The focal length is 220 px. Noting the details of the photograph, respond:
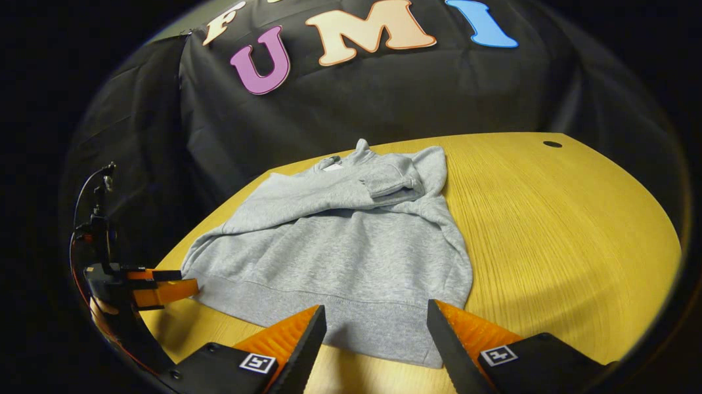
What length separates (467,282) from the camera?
144mm

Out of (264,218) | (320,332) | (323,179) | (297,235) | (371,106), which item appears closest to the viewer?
(320,332)

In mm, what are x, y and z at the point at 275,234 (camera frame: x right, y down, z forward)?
(-119, 64, 312)

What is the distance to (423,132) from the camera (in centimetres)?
61.6

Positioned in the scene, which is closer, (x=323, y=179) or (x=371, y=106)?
(x=323, y=179)

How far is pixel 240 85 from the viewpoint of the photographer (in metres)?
0.663

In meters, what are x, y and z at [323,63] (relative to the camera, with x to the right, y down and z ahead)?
(-0.106, -0.503, 0.563)

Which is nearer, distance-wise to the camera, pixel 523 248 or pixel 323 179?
pixel 523 248

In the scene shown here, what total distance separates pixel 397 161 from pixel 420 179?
0.212 ft

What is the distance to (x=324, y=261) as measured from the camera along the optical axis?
8.77 inches

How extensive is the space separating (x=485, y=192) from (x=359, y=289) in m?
0.228

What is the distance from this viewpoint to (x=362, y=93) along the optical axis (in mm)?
599

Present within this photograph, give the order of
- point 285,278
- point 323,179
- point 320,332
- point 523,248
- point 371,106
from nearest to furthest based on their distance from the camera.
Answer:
point 320,332 → point 523,248 → point 285,278 → point 323,179 → point 371,106

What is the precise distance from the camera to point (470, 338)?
7.1 centimetres

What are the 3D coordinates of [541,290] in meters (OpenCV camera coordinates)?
(0.156, 0.084, 0.103)

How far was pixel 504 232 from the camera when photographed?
7.07 inches

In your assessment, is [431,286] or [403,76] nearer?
[431,286]

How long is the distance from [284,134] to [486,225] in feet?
2.448

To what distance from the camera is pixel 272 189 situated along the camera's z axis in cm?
52.2

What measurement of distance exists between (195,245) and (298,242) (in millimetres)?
272

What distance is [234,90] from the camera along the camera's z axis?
2.232 ft

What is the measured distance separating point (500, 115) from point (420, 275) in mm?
647
